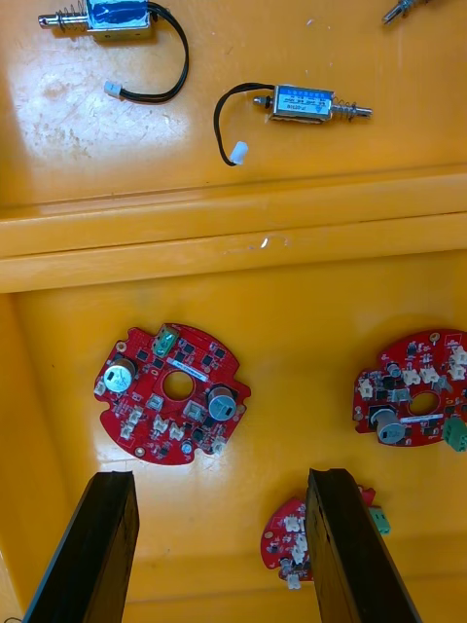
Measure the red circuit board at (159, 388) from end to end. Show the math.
Real span ~ 9.1 cm
Endpoints: (107, 360), (234, 430)
Span in pixels = sqrt((234 - 107)**2 + (430 - 360)**2) = 145 px
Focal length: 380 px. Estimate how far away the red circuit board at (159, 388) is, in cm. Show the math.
Distance = focal length * real span / span in pixels = 380 * 9.1 / 145 = 23.8 cm
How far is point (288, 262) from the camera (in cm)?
16.2
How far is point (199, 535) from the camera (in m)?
0.28
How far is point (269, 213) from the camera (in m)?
0.15
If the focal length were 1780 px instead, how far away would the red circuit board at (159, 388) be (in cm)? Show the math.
Distance = focal length * real span / span in pixels = 1780 * 9.1 / 145 = 111.7 cm
